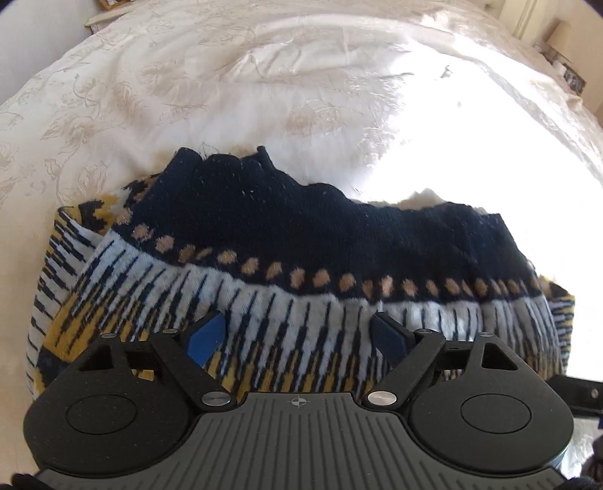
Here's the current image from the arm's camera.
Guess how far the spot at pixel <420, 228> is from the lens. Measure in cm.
19.0 cm.
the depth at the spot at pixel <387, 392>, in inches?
2.4 in.
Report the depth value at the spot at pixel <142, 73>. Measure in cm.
28.1 cm.
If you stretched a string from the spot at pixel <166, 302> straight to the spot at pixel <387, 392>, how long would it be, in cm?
13.7 cm.
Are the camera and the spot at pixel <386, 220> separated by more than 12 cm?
Yep.
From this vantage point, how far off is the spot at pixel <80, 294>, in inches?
5.8 in.
